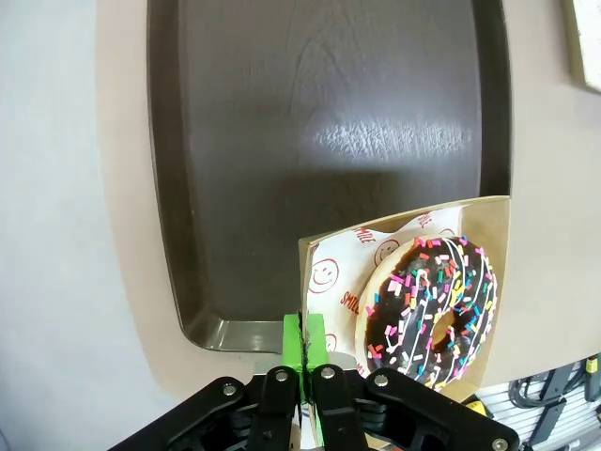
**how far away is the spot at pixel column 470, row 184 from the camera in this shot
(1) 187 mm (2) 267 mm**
(2) 267 mm

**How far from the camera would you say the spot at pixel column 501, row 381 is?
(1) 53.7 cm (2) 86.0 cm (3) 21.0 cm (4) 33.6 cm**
(4) 33.6 cm

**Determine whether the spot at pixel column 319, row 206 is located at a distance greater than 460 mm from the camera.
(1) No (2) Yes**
(1) No

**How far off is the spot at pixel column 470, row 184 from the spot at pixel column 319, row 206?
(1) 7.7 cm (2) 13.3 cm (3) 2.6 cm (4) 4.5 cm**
(2) 13.3 cm

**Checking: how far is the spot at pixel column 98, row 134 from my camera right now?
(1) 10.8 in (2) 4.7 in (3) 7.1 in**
(1) 10.8 in

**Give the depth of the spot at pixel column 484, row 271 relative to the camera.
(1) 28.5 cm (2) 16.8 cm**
(2) 16.8 cm

